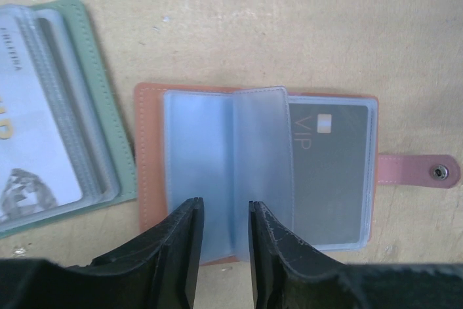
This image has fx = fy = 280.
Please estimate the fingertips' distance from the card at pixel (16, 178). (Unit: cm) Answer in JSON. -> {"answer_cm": 9.8}
